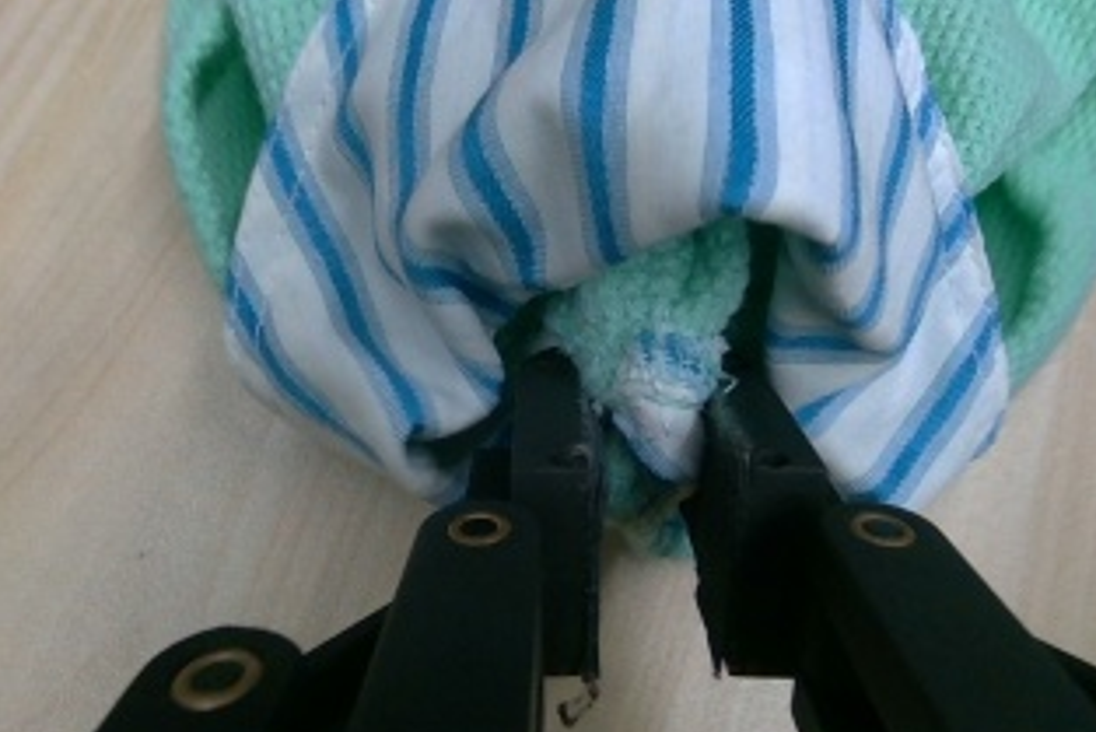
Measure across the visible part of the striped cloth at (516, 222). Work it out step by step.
Real size ≈ 8.6 cm
Edge pixels: (243, 222), (975, 222)
Size in pixels = 975 - 243 = 732 px
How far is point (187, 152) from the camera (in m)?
0.106
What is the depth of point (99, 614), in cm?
11.4
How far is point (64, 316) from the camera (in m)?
0.123
